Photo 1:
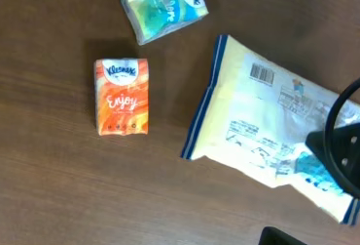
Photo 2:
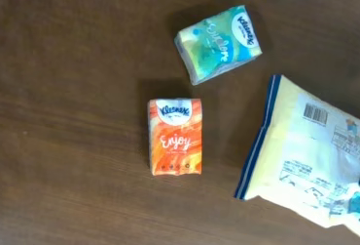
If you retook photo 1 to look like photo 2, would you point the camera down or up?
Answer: Up
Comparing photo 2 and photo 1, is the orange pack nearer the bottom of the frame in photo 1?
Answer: No
